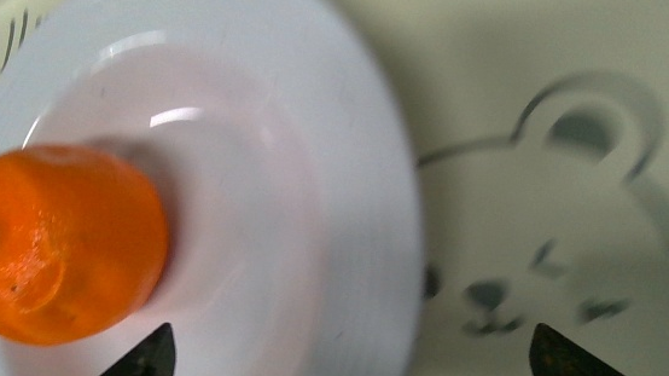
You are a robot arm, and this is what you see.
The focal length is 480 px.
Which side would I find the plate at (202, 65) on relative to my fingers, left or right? left
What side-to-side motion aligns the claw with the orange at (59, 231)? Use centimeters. 8.5 centimeters to the left
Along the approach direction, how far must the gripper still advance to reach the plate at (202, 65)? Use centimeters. 12.6 centimeters
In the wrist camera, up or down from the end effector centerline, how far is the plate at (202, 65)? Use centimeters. 2.9 centimeters up
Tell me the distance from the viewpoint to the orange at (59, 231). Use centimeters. 15.1 centimeters
